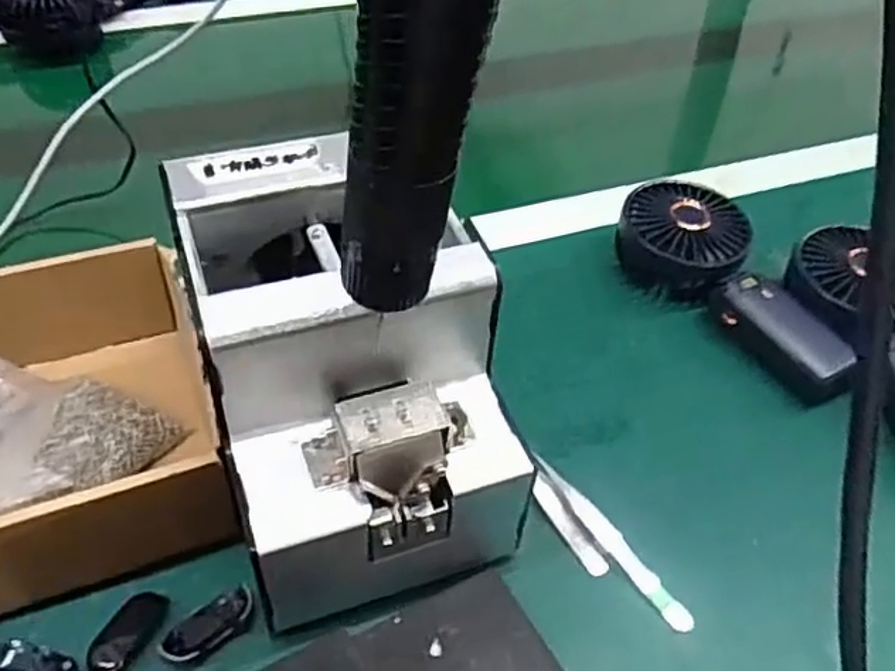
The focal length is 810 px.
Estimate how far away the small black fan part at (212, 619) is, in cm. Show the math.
Endpoints: (162, 656), (253, 595)
Real size: about 5.0 cm
Size in pixels = sqrt((253 - 162)^2 + (656 - 595)^2) = 110 px
Depth = focal length * real size / size in pixels = 810 * 5.0 / 110 = 36.8 cm
